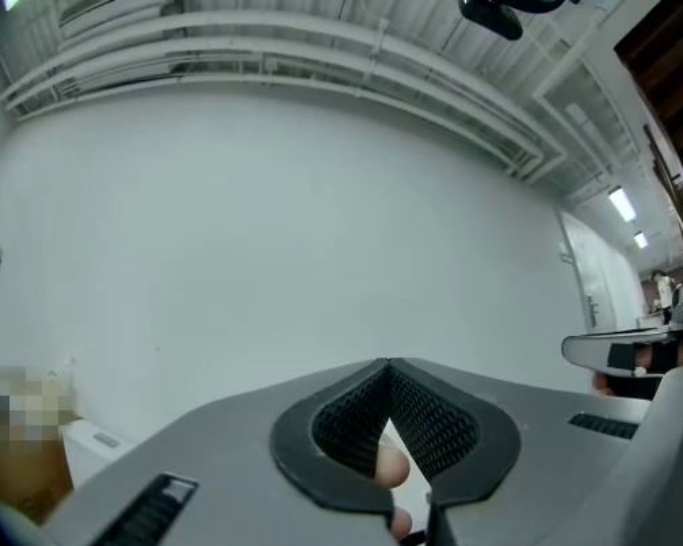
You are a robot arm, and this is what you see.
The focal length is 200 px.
Determine the distance from the spot at pixel [404, 324] to the spot at pixel [456, 202]. Answer in cm. Return JSON.
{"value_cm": 77.3}
For this image, is the camera closer to the spot at pixel [456, 202] or not, when compared with the spot at pixel [202, 347]? Return JSON.
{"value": false}
Is it more than 130 centimeters from the camera to the spot at pixel [404, 324]? Return JSON.
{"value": false}
How far away does the spot at pixel [396, 159] sit from the point where this was shot, in cm? Return JSON.
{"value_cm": 102.1}
Which is closer to the camera if you compare the spot at pixel [262, 396] and the spot at pixel [480, 186]? Return JSON.
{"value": "spot at pixel [262, 396]"}
Say the depth of the spot at pixel [264, 306]. Answer in cm. Return JSON.
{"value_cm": 69.1}
